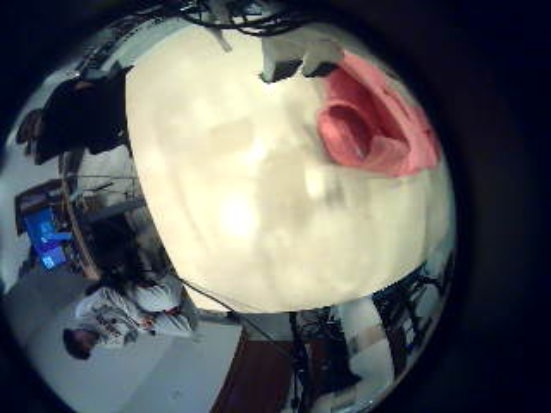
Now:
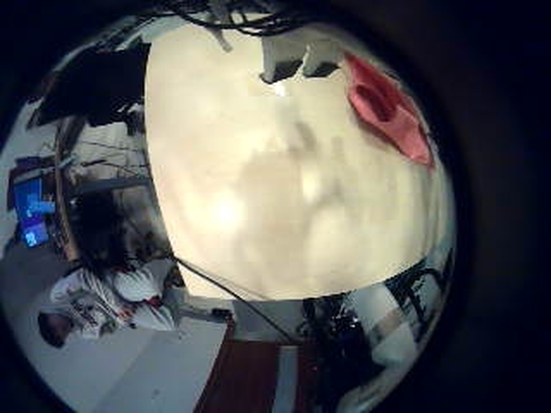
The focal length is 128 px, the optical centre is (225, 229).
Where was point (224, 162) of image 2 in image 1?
[205, 218]
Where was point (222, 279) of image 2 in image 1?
[221, 296]
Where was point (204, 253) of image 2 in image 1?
[202, 280]
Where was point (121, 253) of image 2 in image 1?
[135, 266]
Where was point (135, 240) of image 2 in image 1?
[149, 253]
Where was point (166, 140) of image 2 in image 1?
[159, 198]
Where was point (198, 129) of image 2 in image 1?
[181, 191]
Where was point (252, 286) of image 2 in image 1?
[241, 302]
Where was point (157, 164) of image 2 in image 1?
[157, 216]
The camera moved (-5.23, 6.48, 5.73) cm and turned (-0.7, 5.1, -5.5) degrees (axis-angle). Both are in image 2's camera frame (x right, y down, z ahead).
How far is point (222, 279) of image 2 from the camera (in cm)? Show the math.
Same point in image 1: (221, 296)
Lens distortion: too large to triangulate
Estimated depth ≈ 23.0 cm
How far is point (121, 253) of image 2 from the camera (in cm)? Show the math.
Same point in image 1: (135, 266)
Lens distortion: too large to triangulate
Estimated depth ≈ 156.3 cm
